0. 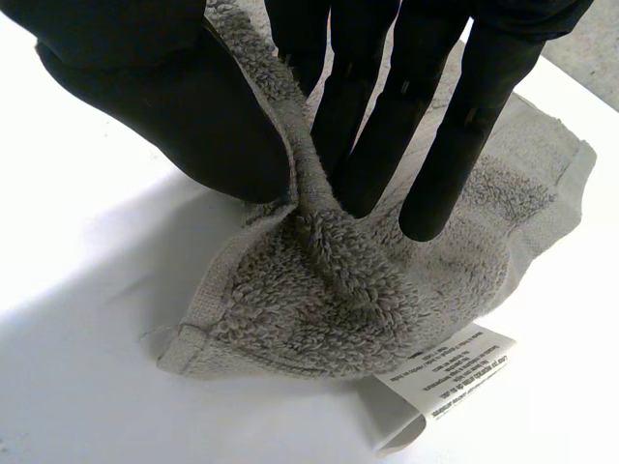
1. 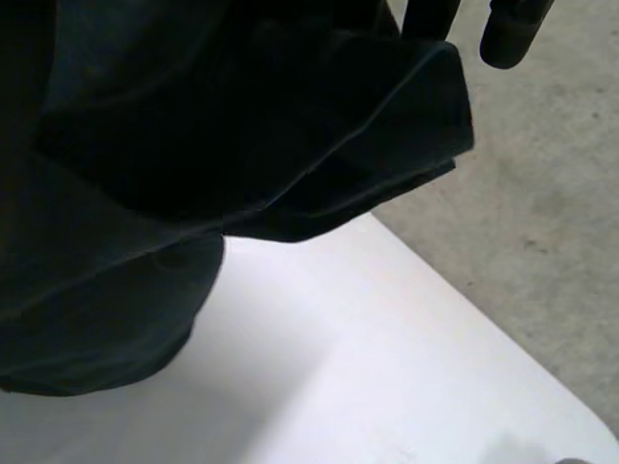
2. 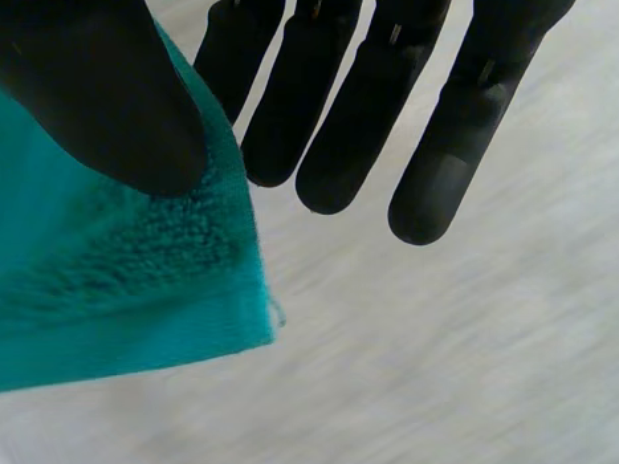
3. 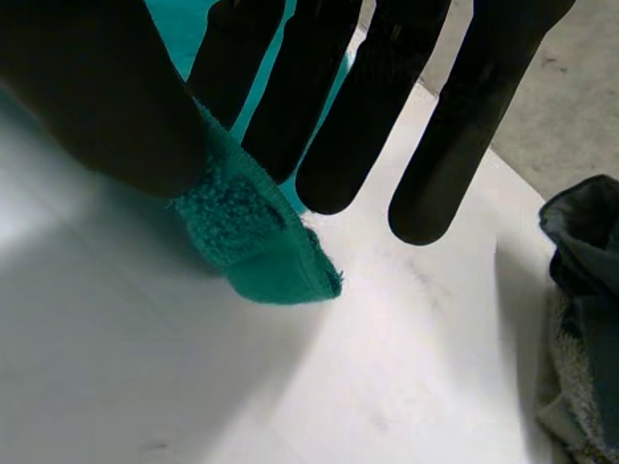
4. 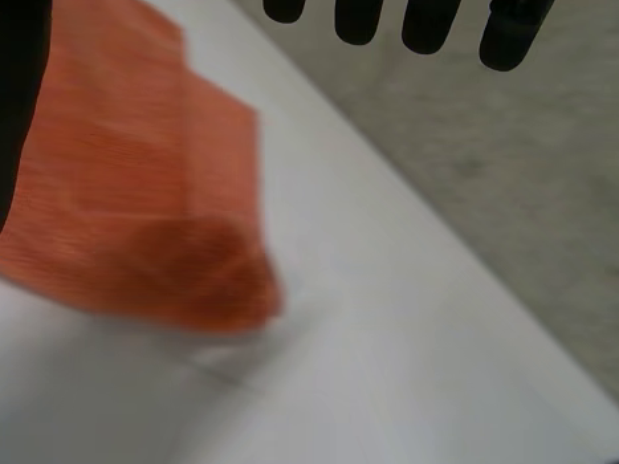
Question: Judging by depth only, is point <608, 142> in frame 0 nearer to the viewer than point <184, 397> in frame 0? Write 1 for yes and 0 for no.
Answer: 0

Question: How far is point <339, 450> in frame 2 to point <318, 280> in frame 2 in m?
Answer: The direct distance between point <339, 450> in frame 2 and point <318, 280> in frame 2 works out to 0.175 meters.

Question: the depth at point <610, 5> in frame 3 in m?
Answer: From where the picture was taken, point <610, 5> in frame 3 is about 0.550 meters away.

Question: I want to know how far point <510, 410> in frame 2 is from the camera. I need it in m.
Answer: Point <510, 410> in frame 2 lies at roughly 0.568 meters from the camera.

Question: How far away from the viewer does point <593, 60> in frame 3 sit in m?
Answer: From the lens, point <593, 60> in frame 3 is about 0.574 meters away.

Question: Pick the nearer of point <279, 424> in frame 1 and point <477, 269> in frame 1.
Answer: Of point <279, 424> in frame 1 and point <477, 269> in frame 1, nearest the camera position is point <279, 424> in frame 1.

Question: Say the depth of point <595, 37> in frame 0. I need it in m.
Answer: Seen from the camera, point <595, 37> in frame 0 lies at a depth of 0.501 meters.

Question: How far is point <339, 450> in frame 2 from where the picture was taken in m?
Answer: The range from the camera to point <339, 450> in frame 2 is 0.542 meters.

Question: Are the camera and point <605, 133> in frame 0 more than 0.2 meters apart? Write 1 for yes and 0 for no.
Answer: 1

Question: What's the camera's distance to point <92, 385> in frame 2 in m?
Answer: Point <92, 385> in frame 2 is at a depth of 0.516 meters.

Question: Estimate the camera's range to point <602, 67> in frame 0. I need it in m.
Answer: The distance from the camera to point <602, 67> in frame 0 is 0.510 meters.

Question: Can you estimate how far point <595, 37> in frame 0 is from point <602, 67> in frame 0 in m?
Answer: The vector from point <602, 67> in frame 0 to point <595, 37> in frame 0 has a length of 0.040 meters.

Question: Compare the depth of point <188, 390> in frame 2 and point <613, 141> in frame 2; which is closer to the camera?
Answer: Of point <613, 141> in frame 2 and point <188, 390> in frame 2, the one nearer the lens is point <188, 390> in frame 2.

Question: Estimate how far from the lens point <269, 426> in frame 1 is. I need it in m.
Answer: Relative to the camera, point <269, 426> in frame 1 sits at a depth of 0.313 meters.

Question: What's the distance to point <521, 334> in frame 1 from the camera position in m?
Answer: The camera's distance to point <521, 334> in frame 1 comes out to 0.700 meters.

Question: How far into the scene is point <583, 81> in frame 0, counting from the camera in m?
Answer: Point <583, 81> in frame 0 sits 0.527 meters from the camera.

